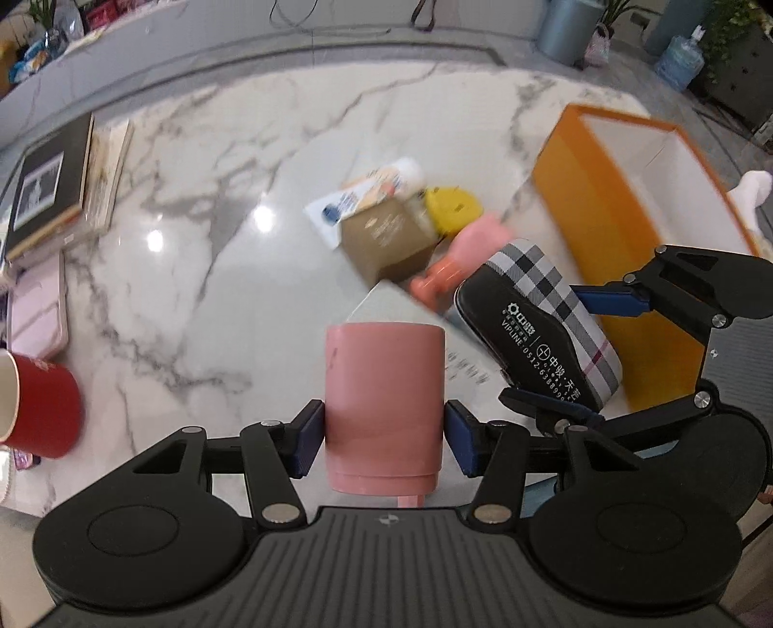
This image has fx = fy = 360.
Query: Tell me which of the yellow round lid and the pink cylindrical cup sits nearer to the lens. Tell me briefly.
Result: The pink cylindrical cup is closer.
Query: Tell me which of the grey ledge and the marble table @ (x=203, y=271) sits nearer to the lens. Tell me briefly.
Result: The marble table is closer.
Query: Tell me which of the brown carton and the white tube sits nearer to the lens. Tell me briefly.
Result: The brown carton is closer.
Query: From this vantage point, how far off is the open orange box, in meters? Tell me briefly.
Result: Maybe 0.243 meters.
